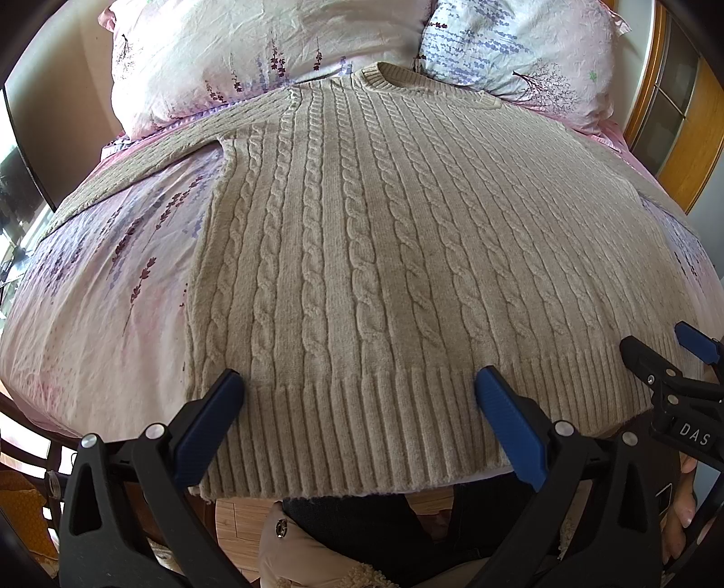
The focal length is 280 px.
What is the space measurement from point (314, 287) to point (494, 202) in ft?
0.458

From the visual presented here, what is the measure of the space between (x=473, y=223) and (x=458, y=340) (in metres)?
0.082

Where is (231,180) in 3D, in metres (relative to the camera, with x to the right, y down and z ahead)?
(-0.100, -0.088, 0.185)

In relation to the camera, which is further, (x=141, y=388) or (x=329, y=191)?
(x=329, y=191)

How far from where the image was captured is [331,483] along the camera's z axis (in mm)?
90

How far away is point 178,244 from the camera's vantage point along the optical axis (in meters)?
0.164

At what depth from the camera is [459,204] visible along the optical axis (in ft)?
0.558

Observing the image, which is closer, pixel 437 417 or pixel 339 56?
pixel 437 417

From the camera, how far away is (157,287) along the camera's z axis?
0.145m

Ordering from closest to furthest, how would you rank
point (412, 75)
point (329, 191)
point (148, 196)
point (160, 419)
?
point (160, 419), point (329, 191), point (148, 196), point (412, 75)

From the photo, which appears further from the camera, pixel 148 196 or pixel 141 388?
pixel 148 196

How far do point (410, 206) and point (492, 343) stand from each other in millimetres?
96

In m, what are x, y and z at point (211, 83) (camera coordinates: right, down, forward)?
(-0.209, -0.299, 0.264)

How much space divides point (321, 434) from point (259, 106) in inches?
15.02

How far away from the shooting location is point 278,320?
12.5 centimetres

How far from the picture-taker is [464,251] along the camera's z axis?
0.147 meters

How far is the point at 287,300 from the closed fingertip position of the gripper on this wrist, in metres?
0.048

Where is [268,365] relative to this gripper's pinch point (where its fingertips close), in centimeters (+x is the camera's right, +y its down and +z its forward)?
(-3.9, -0.4, -1.8)

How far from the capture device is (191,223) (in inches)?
6.91

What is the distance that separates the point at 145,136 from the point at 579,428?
0.620 meters

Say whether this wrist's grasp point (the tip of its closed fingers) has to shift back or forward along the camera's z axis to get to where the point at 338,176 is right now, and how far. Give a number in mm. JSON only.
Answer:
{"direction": "forward", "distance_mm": 48}

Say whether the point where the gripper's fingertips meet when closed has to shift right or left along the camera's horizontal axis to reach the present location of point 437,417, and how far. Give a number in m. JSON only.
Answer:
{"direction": "right", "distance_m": 0.031}

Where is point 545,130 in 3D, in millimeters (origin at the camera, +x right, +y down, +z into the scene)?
(269, -240, 285)

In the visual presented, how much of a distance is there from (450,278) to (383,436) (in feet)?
0.272

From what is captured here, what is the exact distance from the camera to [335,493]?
0.287ft

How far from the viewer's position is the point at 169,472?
1.87 inches

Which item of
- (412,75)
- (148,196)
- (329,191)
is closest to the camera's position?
(329,191)
